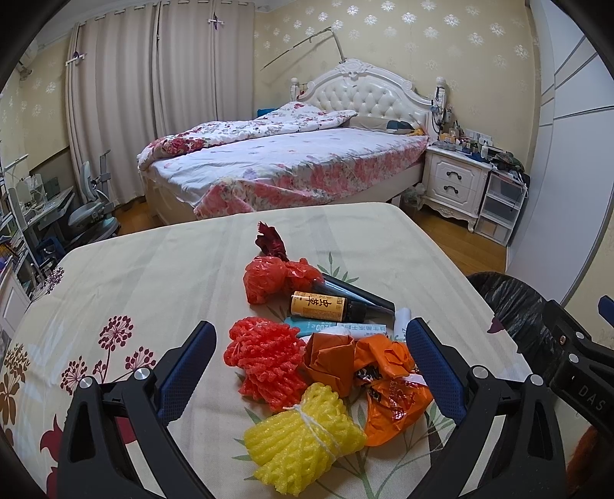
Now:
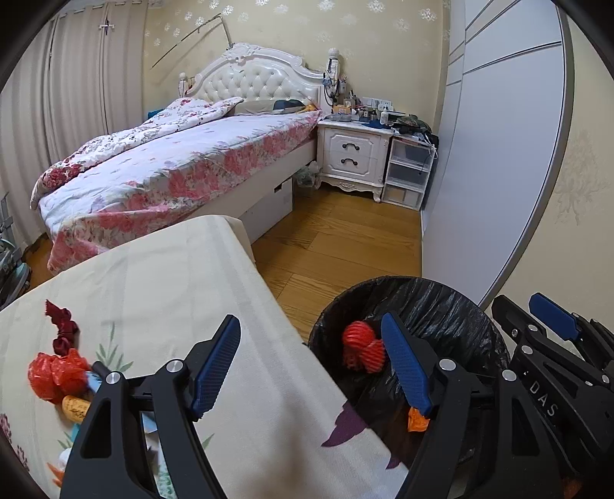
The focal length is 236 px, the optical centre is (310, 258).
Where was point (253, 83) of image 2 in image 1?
[365, 99]
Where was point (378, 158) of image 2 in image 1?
[477, 190]
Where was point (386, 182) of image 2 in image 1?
[480, 214]
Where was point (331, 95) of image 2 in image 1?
[438, 122]
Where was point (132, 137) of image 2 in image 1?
[256, 128]
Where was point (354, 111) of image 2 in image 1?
[458, 142]
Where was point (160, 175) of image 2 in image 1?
[306, 166]
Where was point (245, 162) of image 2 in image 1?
[369, 172]
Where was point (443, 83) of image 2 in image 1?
[536, 124]
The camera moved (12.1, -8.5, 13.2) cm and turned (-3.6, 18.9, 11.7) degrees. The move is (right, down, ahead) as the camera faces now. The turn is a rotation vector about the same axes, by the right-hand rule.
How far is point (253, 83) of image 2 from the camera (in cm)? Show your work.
Same point in image 1: (365, 99)
Lens distortion: too large to triangulate
Depth by eye ≈ 171.0 cm
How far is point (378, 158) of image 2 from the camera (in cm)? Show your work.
Same point in image 1: (477, 190)
Lens distortion: too large to triangulate
Depth by eye ≈ 151.5 cm
